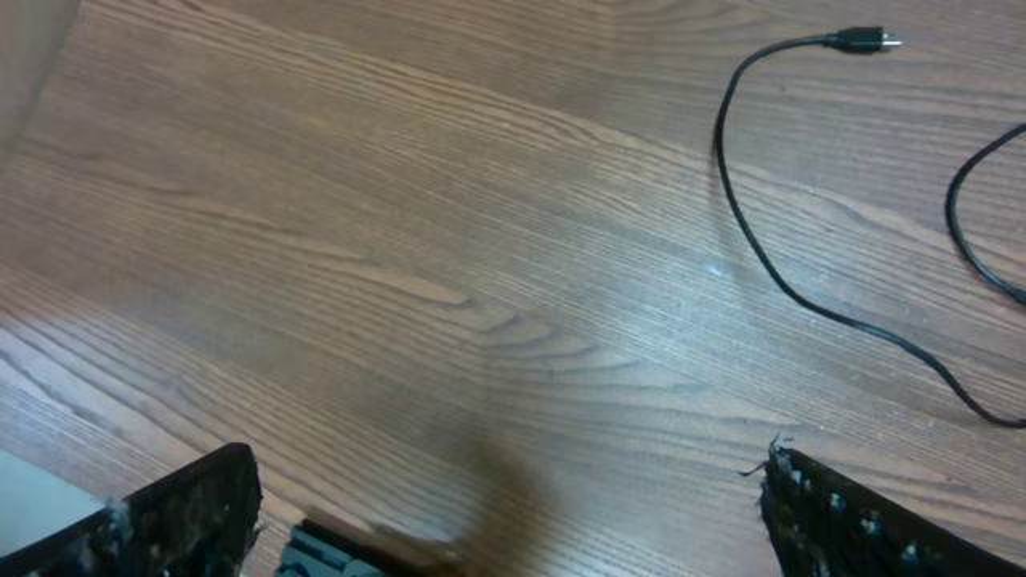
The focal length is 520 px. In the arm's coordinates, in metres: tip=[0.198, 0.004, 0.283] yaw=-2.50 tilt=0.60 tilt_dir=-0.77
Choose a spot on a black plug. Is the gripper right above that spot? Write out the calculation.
Black plug: pixel (856, 40)
Going straight down, the gripper lands at: (557, 388)
Gap right in the image ≈ 0.222 m
Gap up in the image ≈ 0.255 m
Image right, in the arm's axes = (cos(yaw), sin(yaw)) = (cos(-2.50), sin(-2.50)) = (-0.801, -0.598)
Image up, in the arm's axes = (-sin(yaw), cos(yaw)) = (0.598, -0.801)
Move = gap right × image right + gap up × image up = 0.222 × (-0.801, -0.598) + 0.255 × (0.598, -0.801) = (-0.025, -0.337) m
Goal = tip + move = (0.198, 0.004) + (-0.025, -0.337) = (0.173, -0.333) m
Length of the move = √((-0.025)² + (-0.337)²) = 0.338 m
Lined up (within 0.02 m)? 0.338 ≥ 0.02, so no
